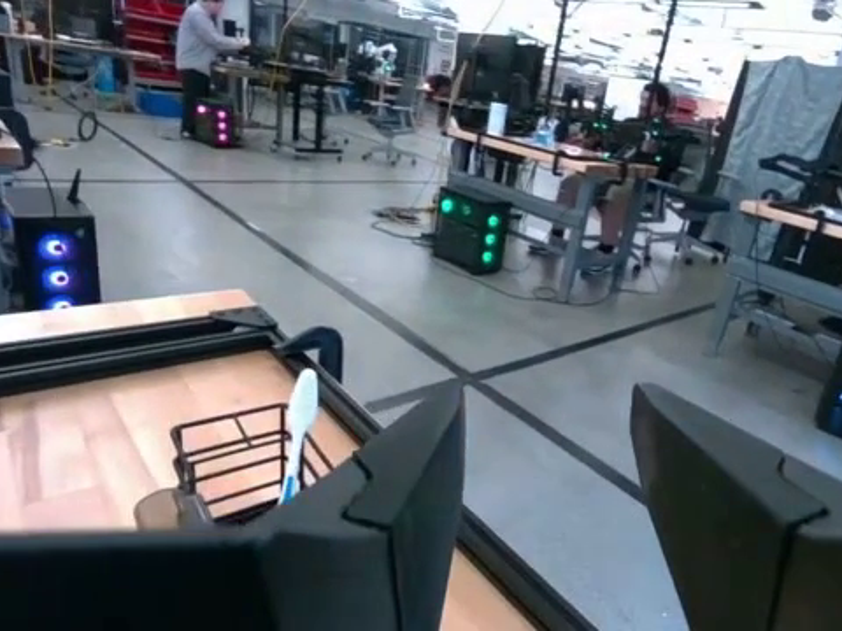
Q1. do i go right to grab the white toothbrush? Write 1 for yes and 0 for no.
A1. 0

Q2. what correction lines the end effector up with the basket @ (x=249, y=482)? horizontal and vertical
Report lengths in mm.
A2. 217 mm to the left and 238 mm down, roughly.

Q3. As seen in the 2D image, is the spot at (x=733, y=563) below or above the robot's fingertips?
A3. In the 2D image, the spot at (x=733, y=563) is below the robot's fingertips.

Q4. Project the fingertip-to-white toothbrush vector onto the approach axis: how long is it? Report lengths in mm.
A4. 164 mm more.

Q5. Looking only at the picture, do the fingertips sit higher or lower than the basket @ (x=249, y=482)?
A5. In the picture, the fingertips appear higher than the basket @ (x=249, y=482).

